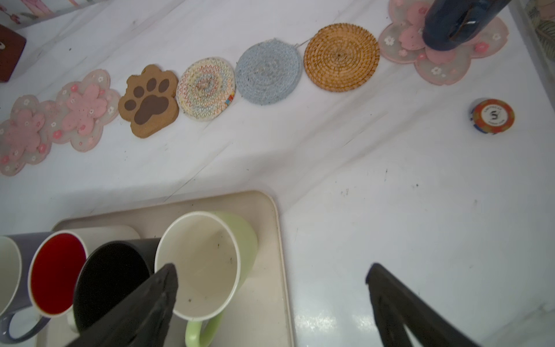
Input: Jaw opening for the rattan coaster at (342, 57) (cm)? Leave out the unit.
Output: 10.8
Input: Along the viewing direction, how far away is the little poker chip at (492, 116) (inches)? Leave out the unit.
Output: 9.2
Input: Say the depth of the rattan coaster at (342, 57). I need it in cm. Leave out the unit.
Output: 28.8
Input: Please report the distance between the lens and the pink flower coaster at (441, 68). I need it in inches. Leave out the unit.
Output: 10.3
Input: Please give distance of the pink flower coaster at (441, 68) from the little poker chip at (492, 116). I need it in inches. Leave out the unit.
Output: 3.2
